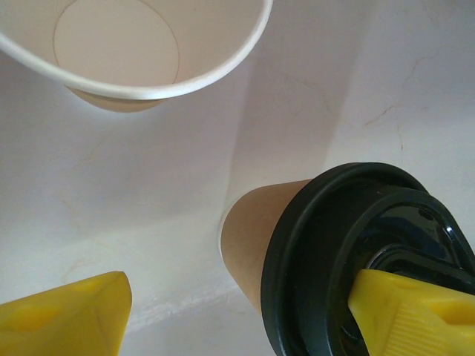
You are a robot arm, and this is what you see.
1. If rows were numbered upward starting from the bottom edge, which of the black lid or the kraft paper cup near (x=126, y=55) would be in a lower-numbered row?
the black lid
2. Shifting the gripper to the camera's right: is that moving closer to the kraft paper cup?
no
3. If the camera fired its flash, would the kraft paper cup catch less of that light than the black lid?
yes
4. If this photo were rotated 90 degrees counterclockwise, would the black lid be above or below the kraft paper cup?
above
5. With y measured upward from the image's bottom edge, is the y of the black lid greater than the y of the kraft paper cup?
no
